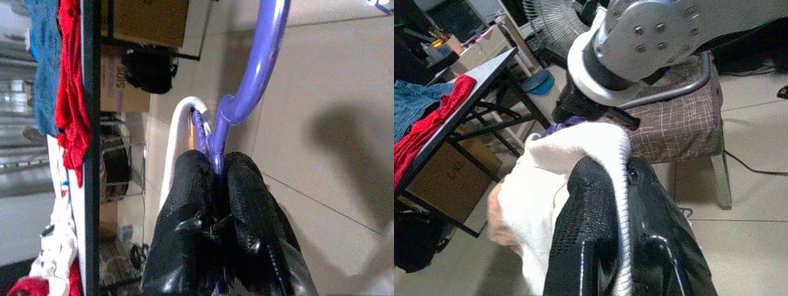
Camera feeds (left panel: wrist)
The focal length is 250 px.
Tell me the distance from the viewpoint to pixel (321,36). 76.1 cm.
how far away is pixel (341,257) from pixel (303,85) 54.3 cm.
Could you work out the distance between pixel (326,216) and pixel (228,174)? 83.0 cm.
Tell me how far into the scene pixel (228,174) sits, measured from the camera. 7.9 cm.
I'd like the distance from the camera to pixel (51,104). 55.2 cm.
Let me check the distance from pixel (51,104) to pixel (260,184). 59.6 cm.
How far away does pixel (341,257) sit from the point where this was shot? 73.9 cm.
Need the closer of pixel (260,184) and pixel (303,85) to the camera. Pixel (260,184).
